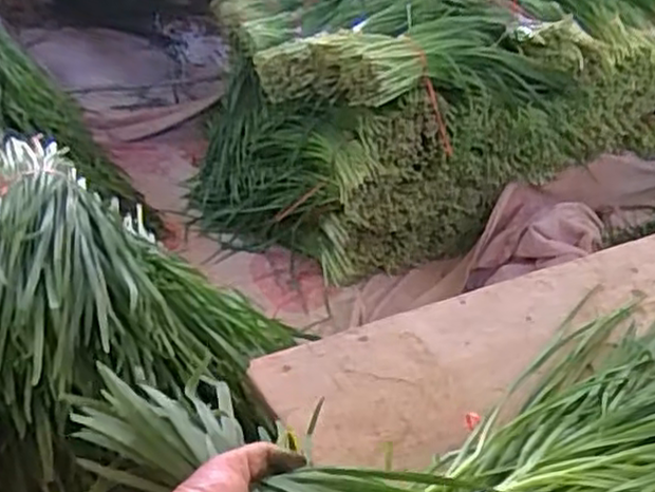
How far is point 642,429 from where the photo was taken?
0.50m

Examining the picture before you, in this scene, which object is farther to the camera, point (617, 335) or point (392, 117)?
point (392, 117)

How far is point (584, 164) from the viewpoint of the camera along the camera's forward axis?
1468mm

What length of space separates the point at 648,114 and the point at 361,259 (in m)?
0.65

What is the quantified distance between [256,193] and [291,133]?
142 millimetres

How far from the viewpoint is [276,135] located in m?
1.50

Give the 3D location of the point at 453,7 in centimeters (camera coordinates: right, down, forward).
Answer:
(24.0, -44.4, 144.9)

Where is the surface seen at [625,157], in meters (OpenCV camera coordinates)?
(0.613, -0.182, 1.516)

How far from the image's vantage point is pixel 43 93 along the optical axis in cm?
145.1

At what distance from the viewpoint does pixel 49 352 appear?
70.6 centimetres

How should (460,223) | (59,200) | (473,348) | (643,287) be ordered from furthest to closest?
1. (460,223)
2. (59,200)
3. (643,287)
4. (473,348)

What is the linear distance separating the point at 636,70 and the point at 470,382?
1.02 m

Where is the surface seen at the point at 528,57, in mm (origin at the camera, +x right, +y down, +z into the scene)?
(360, -333, 1349)

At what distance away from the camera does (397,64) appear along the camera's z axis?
1.24 metres

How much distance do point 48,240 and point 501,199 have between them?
3.014 feet

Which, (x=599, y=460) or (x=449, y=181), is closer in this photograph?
(x=599, y=460)

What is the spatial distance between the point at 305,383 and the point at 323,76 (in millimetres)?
813

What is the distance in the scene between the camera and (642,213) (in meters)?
1.63

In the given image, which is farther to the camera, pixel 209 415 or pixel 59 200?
pixel 59 200

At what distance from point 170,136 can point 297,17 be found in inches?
18.37

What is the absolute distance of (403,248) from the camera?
1463mm

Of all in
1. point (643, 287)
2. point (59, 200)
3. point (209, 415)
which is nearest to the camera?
point (209, 415)

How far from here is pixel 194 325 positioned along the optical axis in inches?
31.41
